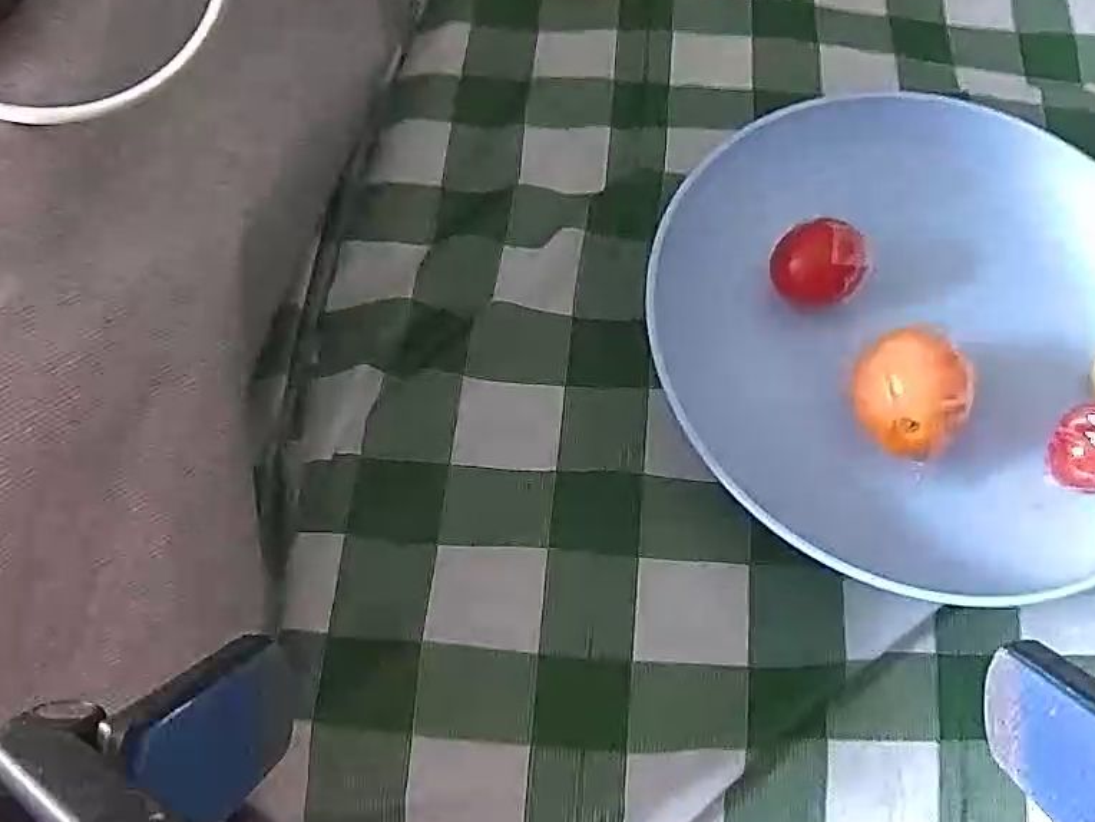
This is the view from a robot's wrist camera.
<question>If a short strip of tape had to go all the way around its width, which is it less likely to reach around, the light blue plate at x=999, y=238 or the red fruit at x=823, y=258?</question>
<answer>The light blue plate</answer>
<question>Is the red fruit at x=823, y=258 more or less of a hazard to an arm working on the right side of the view than to one on the left?</question>
<answer>More</answer>
<question>Starting at the middle of the photo, does the path to the light blue plate at x=999, y=238 head away from or towards the right border?</question>
<answer>Towards</answer>
